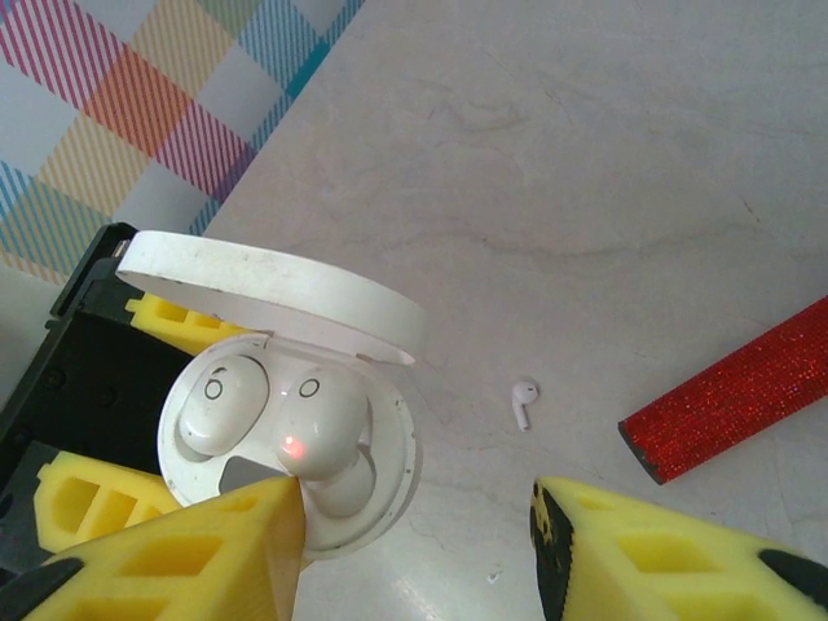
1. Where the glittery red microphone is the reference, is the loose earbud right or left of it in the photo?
left
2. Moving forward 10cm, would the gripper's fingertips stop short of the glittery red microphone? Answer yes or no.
yes
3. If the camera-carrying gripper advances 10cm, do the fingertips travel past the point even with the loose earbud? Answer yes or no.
no
